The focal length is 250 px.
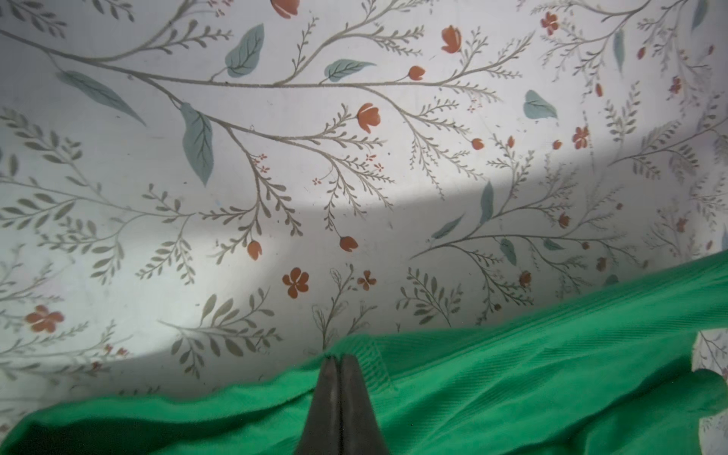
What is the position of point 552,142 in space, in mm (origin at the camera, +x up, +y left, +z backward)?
(57, -153, -186)

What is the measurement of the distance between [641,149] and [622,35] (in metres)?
0.083

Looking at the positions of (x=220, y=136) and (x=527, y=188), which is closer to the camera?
(x=220, y=136)

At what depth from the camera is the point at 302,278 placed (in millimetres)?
156

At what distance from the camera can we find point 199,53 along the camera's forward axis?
13.3 centimetres

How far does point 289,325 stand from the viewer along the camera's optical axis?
0.156m

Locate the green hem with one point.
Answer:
(370, 355)

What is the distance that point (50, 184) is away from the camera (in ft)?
0.408

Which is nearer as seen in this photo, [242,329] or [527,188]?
[242,329]

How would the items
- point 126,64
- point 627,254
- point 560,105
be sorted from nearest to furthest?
point 126,64 < point 560,105 < point 627,254

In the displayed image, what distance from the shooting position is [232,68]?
0.450 ft

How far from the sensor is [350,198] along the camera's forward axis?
0.157 meters

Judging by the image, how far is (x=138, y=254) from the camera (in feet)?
0.445

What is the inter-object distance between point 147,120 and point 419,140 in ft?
0.500

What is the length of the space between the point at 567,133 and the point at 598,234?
0.268 ft

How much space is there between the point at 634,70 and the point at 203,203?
321mm

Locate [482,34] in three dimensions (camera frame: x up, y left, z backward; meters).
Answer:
(0.116, -0.090, -0.166)

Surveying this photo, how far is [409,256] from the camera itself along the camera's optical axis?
0.557ft
